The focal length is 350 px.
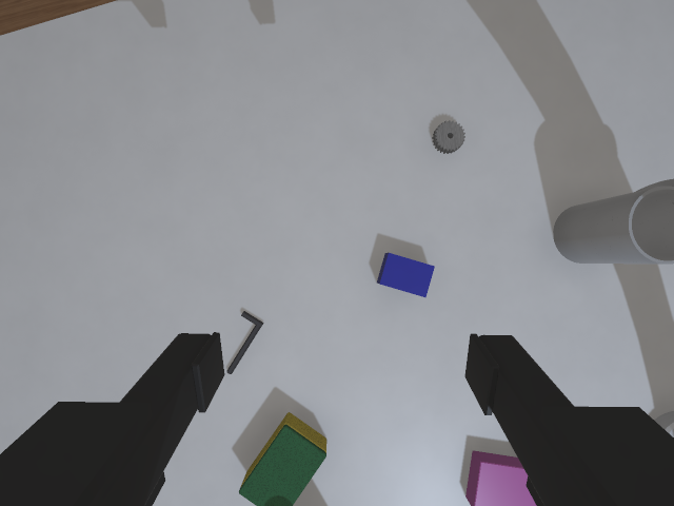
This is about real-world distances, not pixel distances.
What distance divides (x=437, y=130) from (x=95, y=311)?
0.461 m

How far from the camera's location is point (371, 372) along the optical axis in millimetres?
419

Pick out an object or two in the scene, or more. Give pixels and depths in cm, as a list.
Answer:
- box [497,481]: 39.4 cm
- hex key [246,342]: 41.1 cm
- gear [449,137]: 42.7 cm
- mug [613,232]: 33.7 cm
- block [405,274]: 39.6 cm
- sponge [284,464]: 37.7 cm

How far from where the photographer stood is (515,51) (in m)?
0.432

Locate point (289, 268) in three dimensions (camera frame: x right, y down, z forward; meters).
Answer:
(-0.058, 0.018, 0.420)

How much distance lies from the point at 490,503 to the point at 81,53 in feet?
2.340

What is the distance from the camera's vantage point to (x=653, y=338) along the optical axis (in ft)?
1.400

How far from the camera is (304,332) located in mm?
418

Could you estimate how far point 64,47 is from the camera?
0.421 meters

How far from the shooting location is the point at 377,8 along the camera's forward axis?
1.410 ft

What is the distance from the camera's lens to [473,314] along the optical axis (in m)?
0.423

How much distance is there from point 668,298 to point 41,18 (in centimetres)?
178.1

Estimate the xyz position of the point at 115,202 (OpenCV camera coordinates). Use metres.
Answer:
(-0.266, -0.060, 0.418)

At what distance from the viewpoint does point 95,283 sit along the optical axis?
415mm

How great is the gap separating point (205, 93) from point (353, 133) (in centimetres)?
18.6
